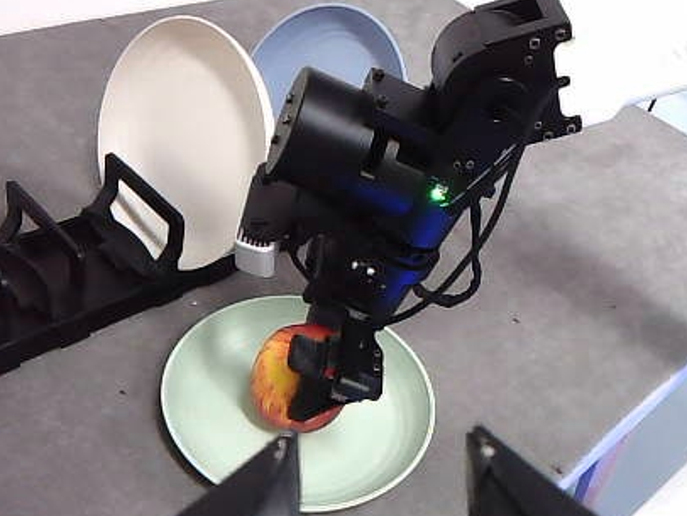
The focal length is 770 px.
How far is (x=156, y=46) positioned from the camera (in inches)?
25.81

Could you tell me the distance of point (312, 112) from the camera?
386 millimetres

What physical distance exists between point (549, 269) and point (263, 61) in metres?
0.346

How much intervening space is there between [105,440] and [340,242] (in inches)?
9.05

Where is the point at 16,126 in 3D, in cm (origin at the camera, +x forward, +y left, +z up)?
(78.9, 32.2, 12.9)

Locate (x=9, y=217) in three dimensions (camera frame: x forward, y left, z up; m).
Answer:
(0.620, 0.260, 0.031)

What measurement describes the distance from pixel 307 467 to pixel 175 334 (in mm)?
162

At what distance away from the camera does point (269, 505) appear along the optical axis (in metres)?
0.104

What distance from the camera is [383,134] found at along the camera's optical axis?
0.394 m

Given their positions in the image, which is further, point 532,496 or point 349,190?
point 349,190

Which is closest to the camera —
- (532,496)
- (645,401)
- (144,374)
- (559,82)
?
(532,496)

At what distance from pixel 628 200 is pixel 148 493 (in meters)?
0.625

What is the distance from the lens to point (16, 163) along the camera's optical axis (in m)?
0.745

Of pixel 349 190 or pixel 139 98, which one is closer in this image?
pixel 349 190

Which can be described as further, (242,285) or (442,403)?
(242,285)

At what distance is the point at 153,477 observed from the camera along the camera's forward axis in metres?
0.516

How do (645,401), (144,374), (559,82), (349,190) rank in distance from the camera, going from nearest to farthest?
(559,82)
(349,190)
(144,374)
(645,401)

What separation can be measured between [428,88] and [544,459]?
0.320m

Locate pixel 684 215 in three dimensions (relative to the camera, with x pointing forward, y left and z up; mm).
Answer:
(867, -390, 49)

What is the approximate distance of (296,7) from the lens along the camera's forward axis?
111.2 cm

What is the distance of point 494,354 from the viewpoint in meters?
0.656

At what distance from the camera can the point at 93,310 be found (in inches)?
23.36

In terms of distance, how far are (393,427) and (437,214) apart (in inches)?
8.63
